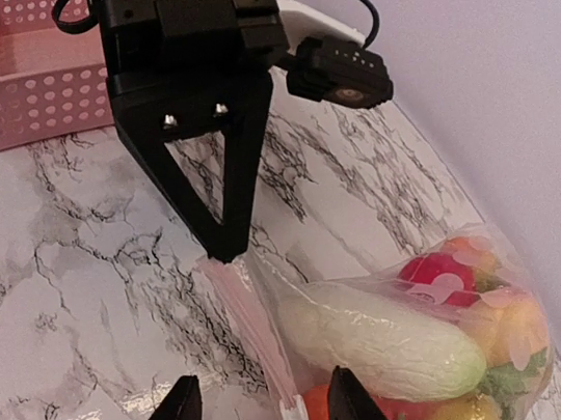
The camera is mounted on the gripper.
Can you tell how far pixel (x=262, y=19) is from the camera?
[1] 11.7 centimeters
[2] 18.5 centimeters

[1] 11.7 centimeters

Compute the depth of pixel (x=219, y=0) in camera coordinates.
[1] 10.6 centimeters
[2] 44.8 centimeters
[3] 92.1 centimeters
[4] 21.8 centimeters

[1] 10.6 centimeters

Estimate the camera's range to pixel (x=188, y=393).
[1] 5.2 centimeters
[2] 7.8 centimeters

[2] 7.8 centimeters

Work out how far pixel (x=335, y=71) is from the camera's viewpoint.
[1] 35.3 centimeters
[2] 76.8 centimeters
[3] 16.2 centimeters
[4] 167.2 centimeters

[3] 16.2 centimeters

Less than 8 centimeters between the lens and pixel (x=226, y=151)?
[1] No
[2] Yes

[1] No

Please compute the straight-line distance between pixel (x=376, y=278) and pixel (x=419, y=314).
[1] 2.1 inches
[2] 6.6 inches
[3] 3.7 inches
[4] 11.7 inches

[2] 6.6 inches

